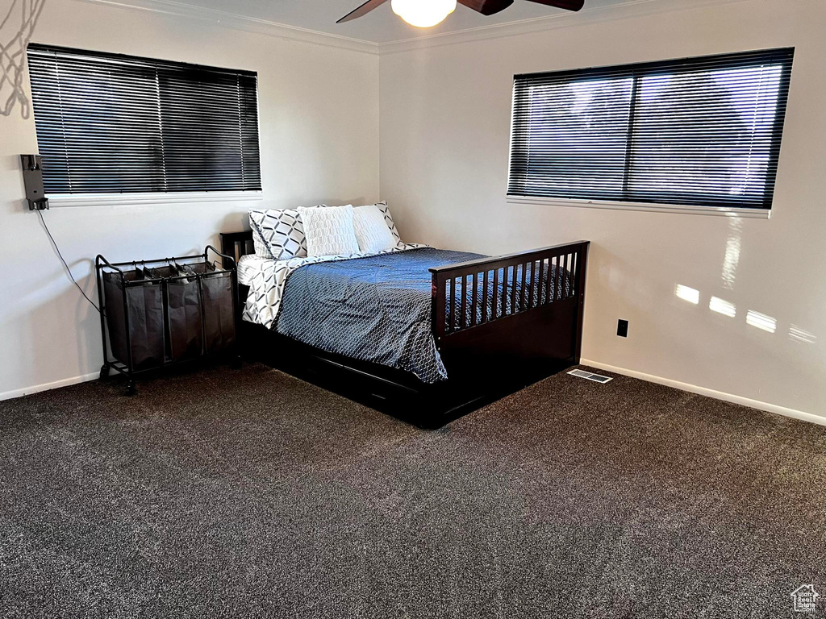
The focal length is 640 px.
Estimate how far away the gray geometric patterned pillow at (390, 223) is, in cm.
474.2
